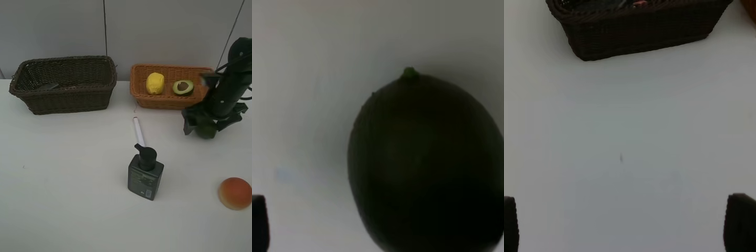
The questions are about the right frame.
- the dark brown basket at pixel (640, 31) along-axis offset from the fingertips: 0.40 meters
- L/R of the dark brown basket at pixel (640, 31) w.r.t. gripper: Right
